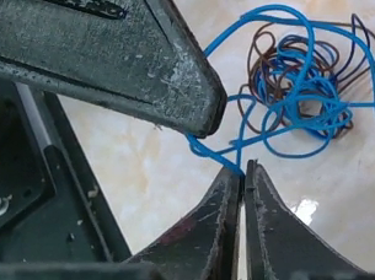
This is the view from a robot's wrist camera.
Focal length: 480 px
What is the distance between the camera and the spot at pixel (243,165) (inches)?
Approximately 11.8 inches.

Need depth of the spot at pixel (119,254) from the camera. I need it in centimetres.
Roughly 31.2 centimetres.

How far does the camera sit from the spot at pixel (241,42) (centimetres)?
Approximately 35.5 centimetres.

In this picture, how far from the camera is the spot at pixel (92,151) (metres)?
Somewhere near 0.367 metres.

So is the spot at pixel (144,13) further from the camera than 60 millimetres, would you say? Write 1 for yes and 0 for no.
1

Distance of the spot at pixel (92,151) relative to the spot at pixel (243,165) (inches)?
Best guess: 4.9 inches.

